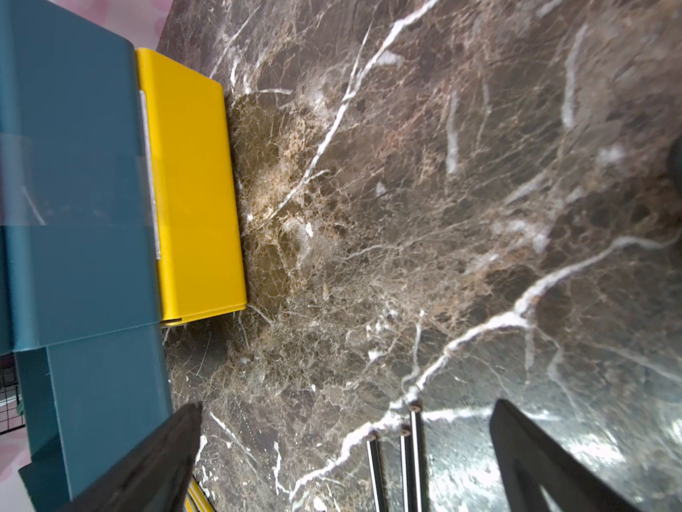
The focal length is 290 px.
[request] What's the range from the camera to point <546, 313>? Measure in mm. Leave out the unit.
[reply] 140
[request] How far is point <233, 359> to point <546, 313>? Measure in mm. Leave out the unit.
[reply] 276
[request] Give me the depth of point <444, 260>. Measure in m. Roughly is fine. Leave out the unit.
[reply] 0.17
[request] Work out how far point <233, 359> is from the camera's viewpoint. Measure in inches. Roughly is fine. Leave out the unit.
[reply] 12
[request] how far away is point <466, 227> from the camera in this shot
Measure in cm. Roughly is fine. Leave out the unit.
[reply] 16
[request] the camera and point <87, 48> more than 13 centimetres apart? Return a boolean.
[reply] true
